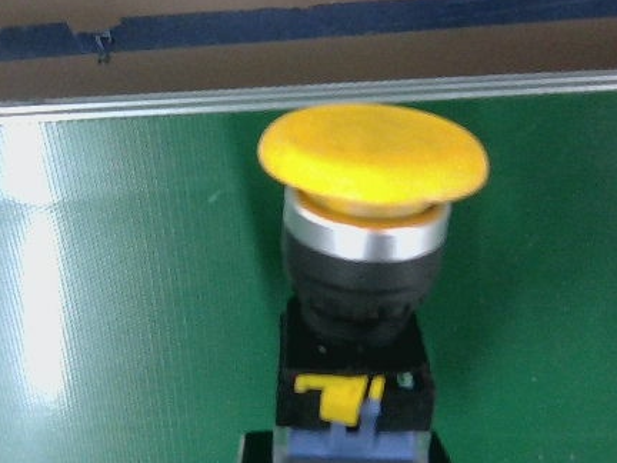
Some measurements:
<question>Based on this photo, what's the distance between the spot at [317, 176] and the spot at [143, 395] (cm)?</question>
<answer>8.7 centimetres</answer>
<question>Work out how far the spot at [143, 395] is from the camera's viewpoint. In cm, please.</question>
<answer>17.1 centimetres</answer>
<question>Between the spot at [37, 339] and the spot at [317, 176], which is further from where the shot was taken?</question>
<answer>The spot at [37, 339]</answer>
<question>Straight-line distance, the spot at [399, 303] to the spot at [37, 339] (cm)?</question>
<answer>9.4 centimetres</answer>
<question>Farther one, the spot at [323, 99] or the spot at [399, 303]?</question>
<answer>The spot at [323, 99]</answer>
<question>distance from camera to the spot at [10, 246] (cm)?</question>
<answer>15.5 centimetres</answer>
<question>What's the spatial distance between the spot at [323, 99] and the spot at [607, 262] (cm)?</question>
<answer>8.1 centimetres</answer>
